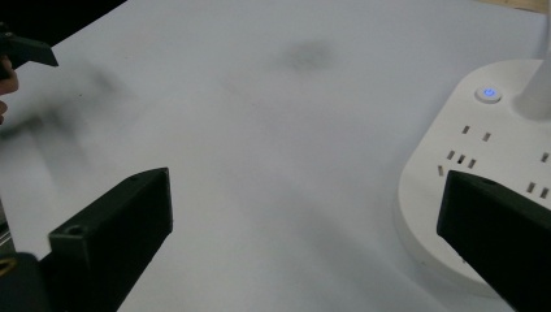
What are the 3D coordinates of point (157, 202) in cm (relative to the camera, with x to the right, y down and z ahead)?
(-3.5, 1.4, 8.5)

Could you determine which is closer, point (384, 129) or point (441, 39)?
point (384, 129)

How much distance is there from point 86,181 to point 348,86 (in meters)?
0.286

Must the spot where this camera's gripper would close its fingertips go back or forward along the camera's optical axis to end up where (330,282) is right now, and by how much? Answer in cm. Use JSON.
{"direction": "forward", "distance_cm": 7.5}

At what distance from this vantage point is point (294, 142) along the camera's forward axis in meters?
0.254

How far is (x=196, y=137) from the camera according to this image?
28.7 cm

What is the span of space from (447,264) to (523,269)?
0.096 m

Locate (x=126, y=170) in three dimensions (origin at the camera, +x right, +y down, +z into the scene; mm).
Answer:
(-151, 14, 287)

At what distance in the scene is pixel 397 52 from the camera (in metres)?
0.279

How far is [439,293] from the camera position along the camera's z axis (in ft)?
0.556

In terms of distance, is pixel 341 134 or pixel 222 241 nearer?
pixel 222 241

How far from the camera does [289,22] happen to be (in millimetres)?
349

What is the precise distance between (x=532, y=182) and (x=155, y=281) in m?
0.261

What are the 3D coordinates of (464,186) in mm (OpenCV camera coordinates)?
(56, 9, 82)

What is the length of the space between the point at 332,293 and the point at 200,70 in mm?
282

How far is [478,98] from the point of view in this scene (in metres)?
0.197

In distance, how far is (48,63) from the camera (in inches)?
12.34

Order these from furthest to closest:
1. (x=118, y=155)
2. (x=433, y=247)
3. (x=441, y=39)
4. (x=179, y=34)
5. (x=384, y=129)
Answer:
(x=179, y=34) → (x=118, y=155) → (x=441, y=39) → (x=384, y=129) → (x=433, y=247)

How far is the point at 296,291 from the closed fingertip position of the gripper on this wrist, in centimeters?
11.4

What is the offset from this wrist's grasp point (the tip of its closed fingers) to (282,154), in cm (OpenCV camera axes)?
(-0.2, -1.1, 13.8)

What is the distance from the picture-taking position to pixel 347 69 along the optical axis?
0.284m

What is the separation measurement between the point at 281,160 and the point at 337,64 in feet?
0.405

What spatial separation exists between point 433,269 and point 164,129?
27.3 cm

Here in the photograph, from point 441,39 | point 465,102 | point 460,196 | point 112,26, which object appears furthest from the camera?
point 112,26

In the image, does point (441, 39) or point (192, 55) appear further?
point (192, 55)

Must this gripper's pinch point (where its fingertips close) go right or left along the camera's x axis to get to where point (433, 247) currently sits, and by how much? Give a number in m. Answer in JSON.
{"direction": "right", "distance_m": 0.080}

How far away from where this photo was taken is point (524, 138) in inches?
6.90
